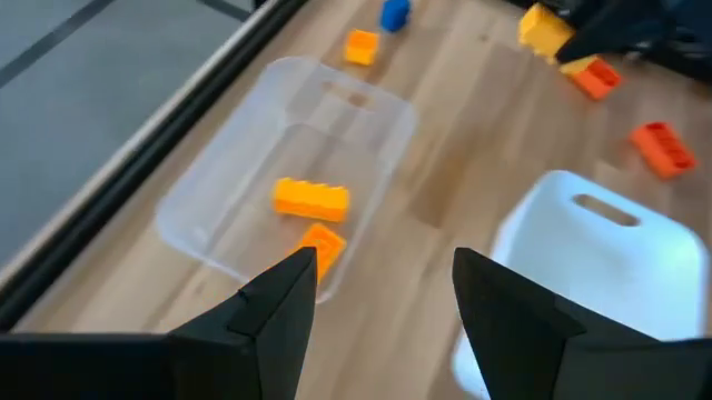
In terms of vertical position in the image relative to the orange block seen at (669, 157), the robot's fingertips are further down.
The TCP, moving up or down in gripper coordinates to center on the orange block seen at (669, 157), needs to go 0.03 m down.
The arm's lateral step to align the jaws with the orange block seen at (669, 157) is 0.33 m to the right.
